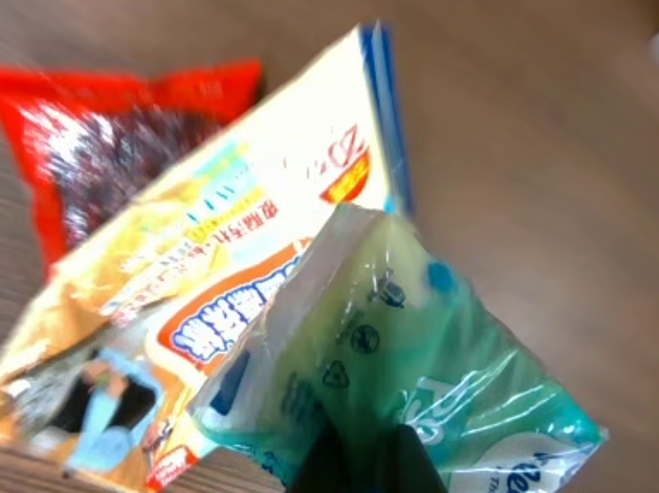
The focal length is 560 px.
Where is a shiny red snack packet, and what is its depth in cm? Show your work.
Location: (99, 128)
Edges: (19, 167), (259, 81)
Size in pixels = sqrt((259 - 19)^2 + (167 - 81)^2) = 255 px
Physical size ≈ 11.3 cm
Depth = focal length * physical size / size in pixels = 560 * 11.3 / 255 = 24.8 cm
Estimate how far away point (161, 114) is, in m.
0.255
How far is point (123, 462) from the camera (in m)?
0.247
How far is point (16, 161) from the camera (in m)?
0.243
